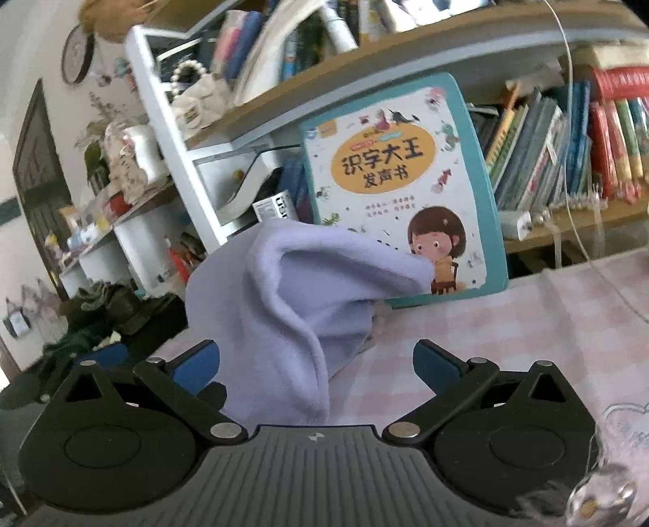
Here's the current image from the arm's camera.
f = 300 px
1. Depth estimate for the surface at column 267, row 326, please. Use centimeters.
The surface at column 267, row 326 sits about 21.5 centimeters away.
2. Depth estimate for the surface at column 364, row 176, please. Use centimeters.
The surface at column 364, row 176 sits about 37.2 centimeters away.
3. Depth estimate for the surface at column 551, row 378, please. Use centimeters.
The surface at column 551, row 378 sits about 6.4 centimeters away.
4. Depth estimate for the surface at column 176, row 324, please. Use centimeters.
The surface at column 176, row 324 sits about 61.2 centimeters away.
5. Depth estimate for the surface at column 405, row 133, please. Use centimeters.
The surface at column 405, row 133 sits about 33.4 centimeters away.
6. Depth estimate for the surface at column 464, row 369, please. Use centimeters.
The surface at column 464, row 369 sits about 8.4 centimeters away.
